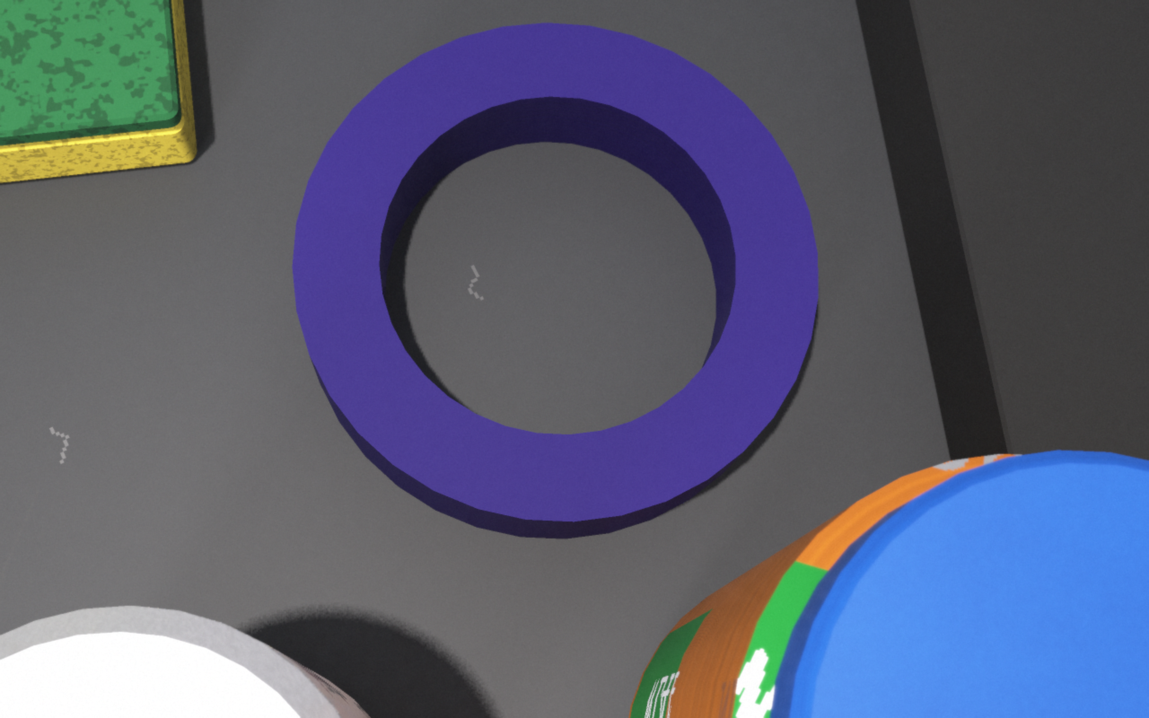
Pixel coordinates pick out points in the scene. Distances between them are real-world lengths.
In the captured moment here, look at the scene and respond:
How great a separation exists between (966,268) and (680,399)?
0.219ft

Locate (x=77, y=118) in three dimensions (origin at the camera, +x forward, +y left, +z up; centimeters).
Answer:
(29.9, 10.5, 5.1)

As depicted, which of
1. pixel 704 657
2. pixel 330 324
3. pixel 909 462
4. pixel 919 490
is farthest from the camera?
pixel 909 462

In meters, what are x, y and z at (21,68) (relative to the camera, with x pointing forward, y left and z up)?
(0.301, 0.118, 0.062)

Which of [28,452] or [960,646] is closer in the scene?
[960,646]

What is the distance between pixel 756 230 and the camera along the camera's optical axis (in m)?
0.306

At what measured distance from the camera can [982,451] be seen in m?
0.301

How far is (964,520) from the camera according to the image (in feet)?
0.552

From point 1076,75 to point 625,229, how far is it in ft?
0.346

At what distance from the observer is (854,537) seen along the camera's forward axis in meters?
0.184

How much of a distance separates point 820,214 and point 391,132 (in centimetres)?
10.3

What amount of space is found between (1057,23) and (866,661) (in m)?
0.202

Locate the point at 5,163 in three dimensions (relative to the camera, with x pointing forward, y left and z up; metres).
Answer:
(0.310, 0.124, 0.043)

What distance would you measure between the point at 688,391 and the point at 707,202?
4.7 cm

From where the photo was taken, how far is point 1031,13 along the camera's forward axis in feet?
1.035

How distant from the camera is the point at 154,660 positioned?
19.0 centimetres

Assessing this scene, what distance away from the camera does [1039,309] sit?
0.972ft

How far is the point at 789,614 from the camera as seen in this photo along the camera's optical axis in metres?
0.181

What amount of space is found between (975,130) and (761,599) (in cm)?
15.4

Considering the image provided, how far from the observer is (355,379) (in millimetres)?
290

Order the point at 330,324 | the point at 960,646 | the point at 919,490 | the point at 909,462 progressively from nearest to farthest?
1. the point at 960,646
2. the point at 919,490
3. the point at 330,324
4. the point at 909,462

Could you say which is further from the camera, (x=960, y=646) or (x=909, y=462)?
(x=909, y=462)
